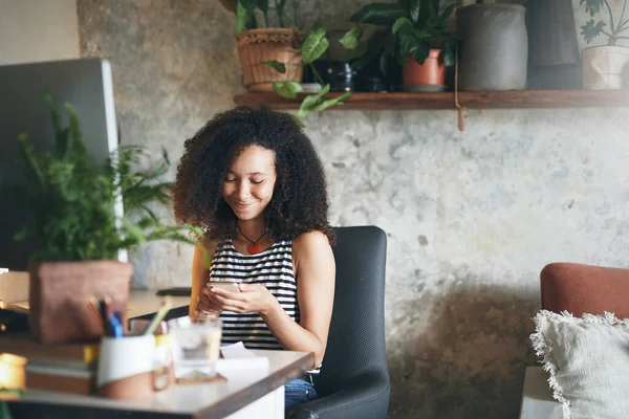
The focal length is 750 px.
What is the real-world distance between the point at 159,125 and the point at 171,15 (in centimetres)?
45

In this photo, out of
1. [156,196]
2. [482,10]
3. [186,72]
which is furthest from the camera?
[186,72]

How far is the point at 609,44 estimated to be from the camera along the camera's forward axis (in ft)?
8.10

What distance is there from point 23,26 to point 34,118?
1.74 metres

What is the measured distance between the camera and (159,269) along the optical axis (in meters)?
3.11

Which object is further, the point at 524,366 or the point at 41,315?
the point at 524,366

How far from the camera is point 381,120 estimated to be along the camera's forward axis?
9.10 feet

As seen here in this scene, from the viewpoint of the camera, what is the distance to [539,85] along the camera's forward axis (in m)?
2.58

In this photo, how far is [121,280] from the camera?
1.17m

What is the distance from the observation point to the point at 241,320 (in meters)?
2.01

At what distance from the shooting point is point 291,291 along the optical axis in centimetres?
200

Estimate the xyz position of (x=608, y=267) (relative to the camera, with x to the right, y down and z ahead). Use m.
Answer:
(0.92, 0.18, 2.34)

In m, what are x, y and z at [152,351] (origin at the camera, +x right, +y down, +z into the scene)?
(-0.24, 0.21, 1.12)

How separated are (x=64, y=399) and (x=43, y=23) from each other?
226 cm

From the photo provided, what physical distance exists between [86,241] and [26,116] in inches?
13.3

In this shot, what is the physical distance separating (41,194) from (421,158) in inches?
70.3

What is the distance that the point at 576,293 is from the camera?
2.22 m

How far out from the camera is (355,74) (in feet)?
8.88

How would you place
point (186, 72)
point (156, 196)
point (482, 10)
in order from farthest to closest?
point (186, 72) > point (482, 10) > point (156, 196)

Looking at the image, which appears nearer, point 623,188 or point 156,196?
point 156,196

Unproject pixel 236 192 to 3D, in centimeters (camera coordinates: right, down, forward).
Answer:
(-21, -5, 197)

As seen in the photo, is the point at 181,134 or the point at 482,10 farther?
the point at 181,134

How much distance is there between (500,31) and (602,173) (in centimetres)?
61
